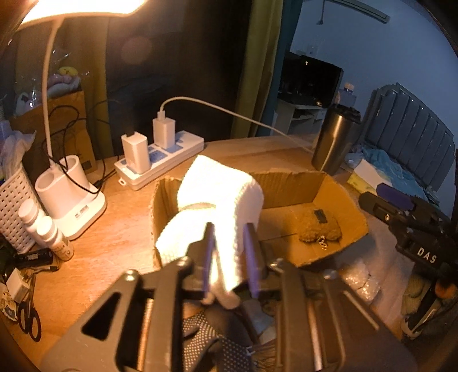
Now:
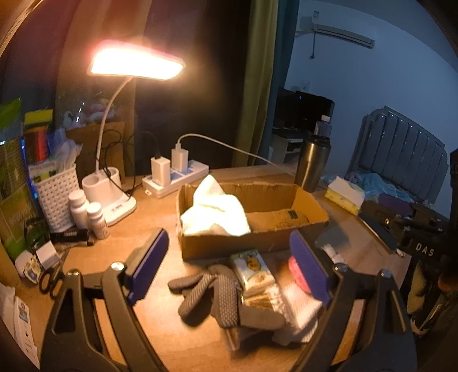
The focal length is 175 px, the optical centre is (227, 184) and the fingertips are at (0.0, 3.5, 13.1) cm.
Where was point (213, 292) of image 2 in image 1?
[215, 362]
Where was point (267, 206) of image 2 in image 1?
[284, 200]
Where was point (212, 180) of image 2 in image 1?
[206, 166]
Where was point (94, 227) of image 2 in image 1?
[52, 249]
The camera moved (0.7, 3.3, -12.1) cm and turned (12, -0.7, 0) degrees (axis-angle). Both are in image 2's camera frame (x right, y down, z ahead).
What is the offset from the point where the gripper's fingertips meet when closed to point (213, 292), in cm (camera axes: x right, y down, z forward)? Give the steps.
Same point in image 1: (215, 362)
Lens distortion: too large to triangulate
Estimated depth ≈ 18.8 cm
Right of the camera ≈ -1.8 cm
Down from the camera ≈ 13.5 cm
Offset = (right, down, depth) - fingertips = (-1.8, 13.5, 18.8) - (0.0, 3.5, 13.1) = (-1.8, 10.0, 5.7) cm
Would the fingertips close on that exact spot? no
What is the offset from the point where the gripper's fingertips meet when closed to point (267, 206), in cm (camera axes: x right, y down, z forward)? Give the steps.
Same point in image 1: (284, 200)
Lens distortion: small
With the camera's turn undone = (284, 200) rotated by (-12, 0.7, 0) degrees = (289, 238)
Disparity in y = 238 - 206 = 32 px
Pixels from centre = 238 - 184 = 54 px
Depth = (focal length · move down - pixels from centre · move ahead) / disparity = (175 · 3.3 - 54 · (-12.1)) / 32 = (577.5 - (-653.4)) / 32 = 1230.9 / 32 = 38.5 cm
Right of the camera = (x - centre x) · depth / focal length = (267 - 227) · 38.5 / 175 = 8.8 cm
Down from the camera = (y - centre y) · depth / focal length = (206 - 184) · 38.5 / 175 = 4.8 cm
Offset = (right, down, depth) - fingertips = (8.8, 4.8, 38.5) - (0.0, 3.5, 13.1) = (8.8, 1.3, 25.4) cm
Would the fingertips close on that exact spot? no
